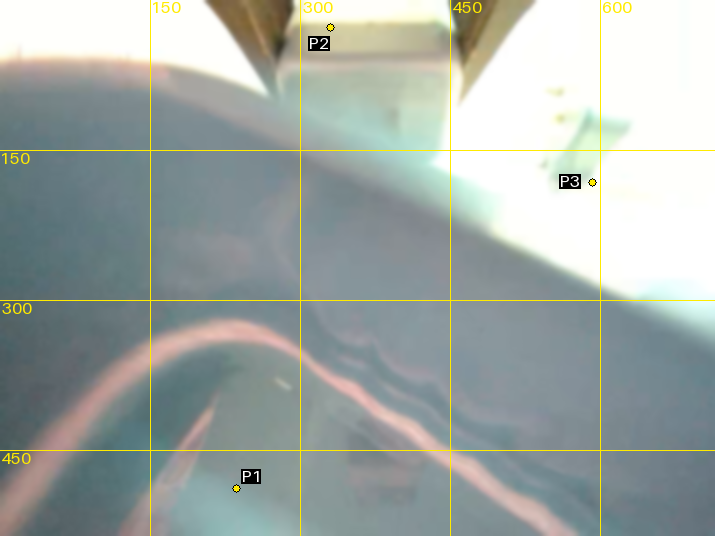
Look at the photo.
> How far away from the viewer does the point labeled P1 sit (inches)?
2.9 inches
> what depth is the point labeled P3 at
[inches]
4.2 inches
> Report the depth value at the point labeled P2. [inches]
2.7 inches
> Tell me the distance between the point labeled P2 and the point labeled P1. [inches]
4.1 inches
